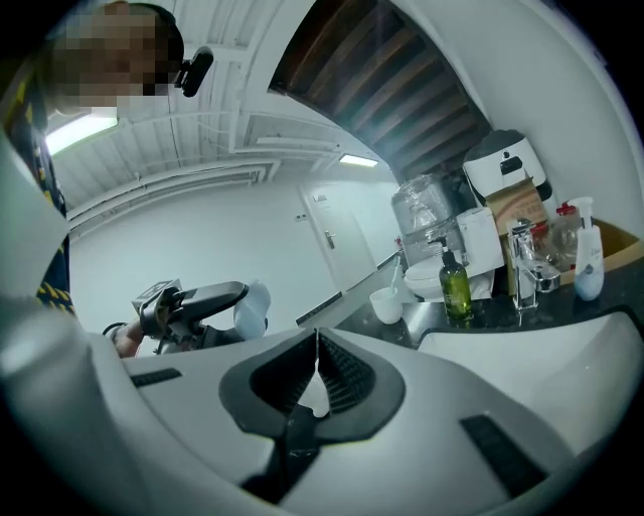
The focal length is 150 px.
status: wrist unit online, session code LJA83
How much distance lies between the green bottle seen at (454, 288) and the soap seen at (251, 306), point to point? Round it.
0.4 m
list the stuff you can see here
there's a green pump bottle, a white pump bottle, a white cup, a faucet, a sink, a cardboard box, a door, ceiling lights and a person.
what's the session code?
the session code is LJA83.
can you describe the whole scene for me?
it's a fisheye view over a gripper in a white room, with a dark counter and a white sink on the right. the counter holds pump bottles, a white cup and some other stuff, and there's a door in the back. a person with a blurred face is at the upper left, near another handheld device.
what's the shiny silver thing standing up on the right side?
a faucet
